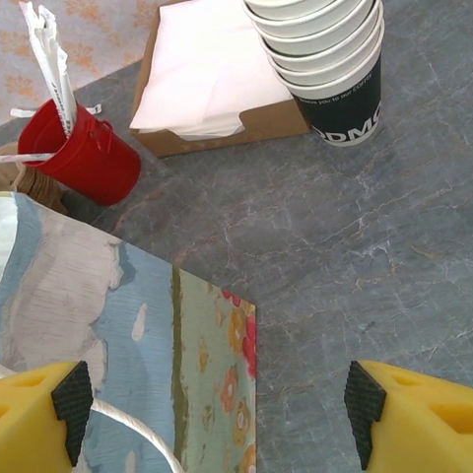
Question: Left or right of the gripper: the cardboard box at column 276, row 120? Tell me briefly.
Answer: I'm going with right.

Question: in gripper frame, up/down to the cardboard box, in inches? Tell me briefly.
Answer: Should be 0.1 inches up.

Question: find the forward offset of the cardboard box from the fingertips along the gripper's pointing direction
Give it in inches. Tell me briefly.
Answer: 13.5 inches or so.

